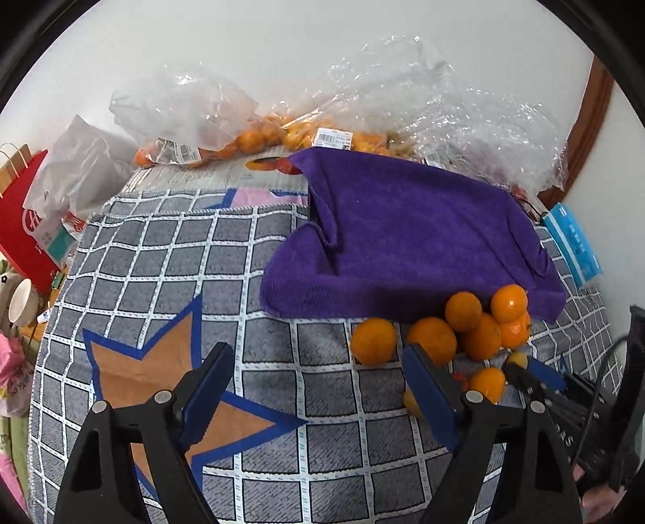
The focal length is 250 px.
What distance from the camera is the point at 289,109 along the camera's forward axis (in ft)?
1.024

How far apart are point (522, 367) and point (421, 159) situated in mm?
304

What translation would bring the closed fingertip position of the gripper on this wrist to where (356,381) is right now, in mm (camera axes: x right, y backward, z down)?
(27, -33, 36)

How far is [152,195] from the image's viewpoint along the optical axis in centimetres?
24.9

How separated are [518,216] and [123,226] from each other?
539 millimetres

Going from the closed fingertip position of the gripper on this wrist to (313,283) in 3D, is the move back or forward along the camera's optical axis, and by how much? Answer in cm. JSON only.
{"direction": "forward", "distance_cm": 3.7}

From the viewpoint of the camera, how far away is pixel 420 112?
0.295 meters

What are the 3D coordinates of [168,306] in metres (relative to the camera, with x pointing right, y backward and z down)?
(-0.125, -0.179, 0.022)

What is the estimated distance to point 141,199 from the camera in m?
0.245

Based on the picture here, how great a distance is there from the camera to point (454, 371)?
173mm

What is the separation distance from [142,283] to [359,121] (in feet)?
1.162

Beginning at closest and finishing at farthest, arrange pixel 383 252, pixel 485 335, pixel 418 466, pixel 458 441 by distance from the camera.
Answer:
1. pixel 458 441
2. pixel 418 466
3. pixel 485 335
4. pixel 383 252

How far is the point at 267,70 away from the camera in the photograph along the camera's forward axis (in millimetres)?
290

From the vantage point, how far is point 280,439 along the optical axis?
0.433 ft

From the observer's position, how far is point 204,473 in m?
0.110

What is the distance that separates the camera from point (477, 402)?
64 mm

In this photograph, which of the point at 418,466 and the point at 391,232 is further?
the point at 391,232

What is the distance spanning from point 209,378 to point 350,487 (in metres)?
0.117

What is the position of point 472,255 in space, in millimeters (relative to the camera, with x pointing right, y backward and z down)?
(180, -249, -29)

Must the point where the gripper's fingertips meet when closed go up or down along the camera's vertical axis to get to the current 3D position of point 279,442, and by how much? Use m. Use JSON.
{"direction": "down", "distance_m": 0.067}

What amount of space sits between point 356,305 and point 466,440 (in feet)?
0.442

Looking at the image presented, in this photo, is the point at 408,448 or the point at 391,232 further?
the point at 391,232

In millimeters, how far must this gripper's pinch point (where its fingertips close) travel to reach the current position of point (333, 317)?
60

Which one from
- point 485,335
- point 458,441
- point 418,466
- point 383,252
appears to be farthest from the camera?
point 383,252

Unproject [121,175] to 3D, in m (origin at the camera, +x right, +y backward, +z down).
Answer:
(-0.369, -0.325, -0.197)

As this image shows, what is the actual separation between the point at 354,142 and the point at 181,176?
0.820 ft
